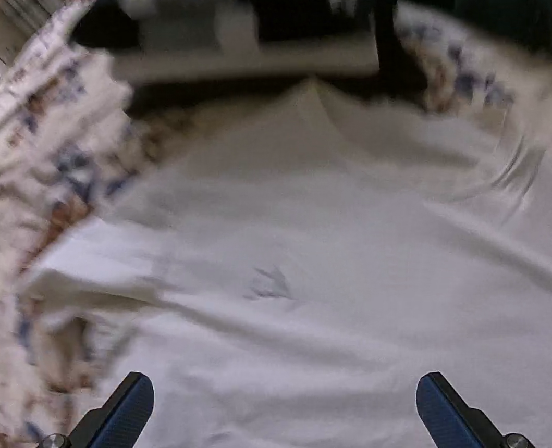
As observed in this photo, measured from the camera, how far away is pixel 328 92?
0.347 m

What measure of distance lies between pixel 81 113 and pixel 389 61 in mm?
474

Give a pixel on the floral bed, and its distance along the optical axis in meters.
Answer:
(35,172), 0.424 meters

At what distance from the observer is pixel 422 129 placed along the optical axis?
30.5 centimetres

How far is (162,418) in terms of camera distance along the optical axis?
0.746 feet

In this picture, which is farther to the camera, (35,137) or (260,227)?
(35,137)

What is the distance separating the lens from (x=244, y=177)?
319 millimetres

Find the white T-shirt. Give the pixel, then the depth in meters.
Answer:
(332, 291), 0.246 meters

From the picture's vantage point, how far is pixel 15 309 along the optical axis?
12.91 inches

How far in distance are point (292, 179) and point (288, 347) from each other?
0.515ft

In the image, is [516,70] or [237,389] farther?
[516,70]

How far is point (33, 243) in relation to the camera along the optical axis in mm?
371

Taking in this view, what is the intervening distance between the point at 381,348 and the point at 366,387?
32mm

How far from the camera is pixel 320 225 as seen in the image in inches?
10.96

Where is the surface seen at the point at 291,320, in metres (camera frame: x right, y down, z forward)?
(0.012, 0.075, 0.241)

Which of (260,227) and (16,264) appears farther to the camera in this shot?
(16,264)

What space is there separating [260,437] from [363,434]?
0.081 meters

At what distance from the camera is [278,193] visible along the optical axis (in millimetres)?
304

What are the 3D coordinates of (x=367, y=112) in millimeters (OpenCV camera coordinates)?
(98, -125, 327)
